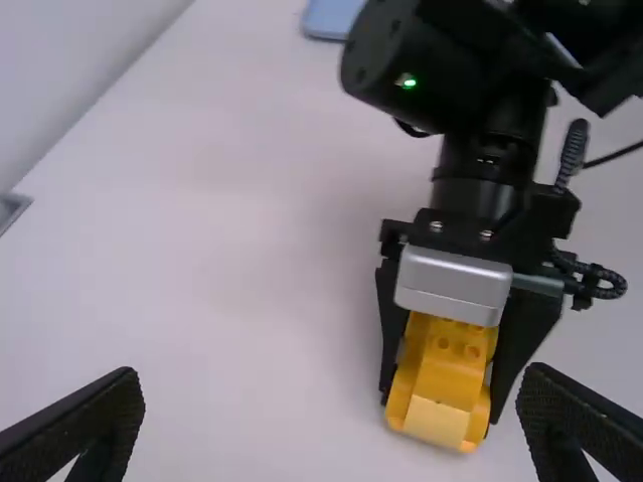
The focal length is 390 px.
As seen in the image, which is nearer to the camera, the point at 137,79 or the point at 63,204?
the point at 63,204

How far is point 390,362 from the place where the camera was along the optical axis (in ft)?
0.768

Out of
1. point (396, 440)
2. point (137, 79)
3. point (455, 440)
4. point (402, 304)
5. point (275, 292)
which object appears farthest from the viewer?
point (137, 79)

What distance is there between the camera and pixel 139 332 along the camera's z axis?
289 mm

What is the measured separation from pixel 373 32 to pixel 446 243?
10.0 cm

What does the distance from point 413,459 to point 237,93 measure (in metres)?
0.399

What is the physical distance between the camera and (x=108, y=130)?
1.399 ft

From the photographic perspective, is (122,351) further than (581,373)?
Yes

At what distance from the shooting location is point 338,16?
527mm

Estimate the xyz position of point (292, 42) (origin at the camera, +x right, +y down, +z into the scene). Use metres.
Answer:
(-0.037, -0.254, 0.504)

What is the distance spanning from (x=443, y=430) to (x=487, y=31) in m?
0.202

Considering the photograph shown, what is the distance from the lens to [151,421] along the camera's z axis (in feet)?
0.829

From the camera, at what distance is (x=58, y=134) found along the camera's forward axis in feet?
1.416

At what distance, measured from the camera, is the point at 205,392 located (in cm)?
26.1

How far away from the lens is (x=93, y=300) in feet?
1.006

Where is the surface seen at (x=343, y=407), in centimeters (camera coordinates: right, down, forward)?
(1.4, 10.7, 25.0)

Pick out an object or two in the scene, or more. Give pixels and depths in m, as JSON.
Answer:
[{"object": "yellow taxi", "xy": [441, 374], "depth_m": 0.214}]

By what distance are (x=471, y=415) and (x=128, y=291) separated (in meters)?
0.260
